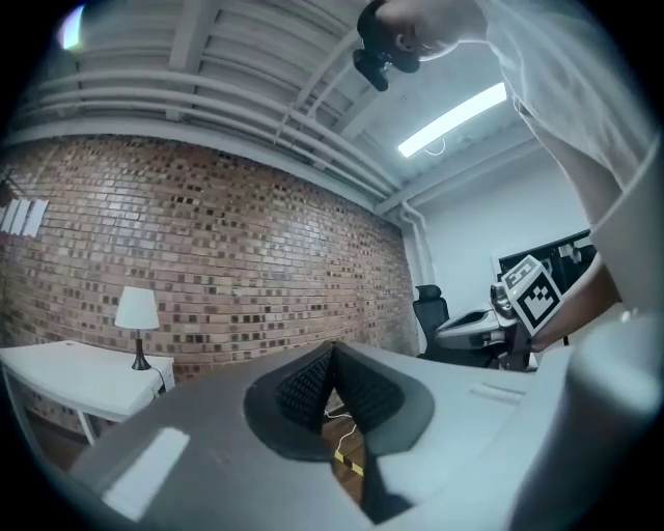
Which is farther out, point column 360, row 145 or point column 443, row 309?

That would be point column 360, row 145.

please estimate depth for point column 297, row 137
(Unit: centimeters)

Looks like 120 centimeters.

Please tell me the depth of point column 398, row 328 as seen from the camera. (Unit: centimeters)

It's about 195 centimeters away.

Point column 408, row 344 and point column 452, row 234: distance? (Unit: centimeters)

177 centimeters

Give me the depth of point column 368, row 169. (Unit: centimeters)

It's about 187 centimeters away.

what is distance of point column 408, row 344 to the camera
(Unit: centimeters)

About 201 centimeters.

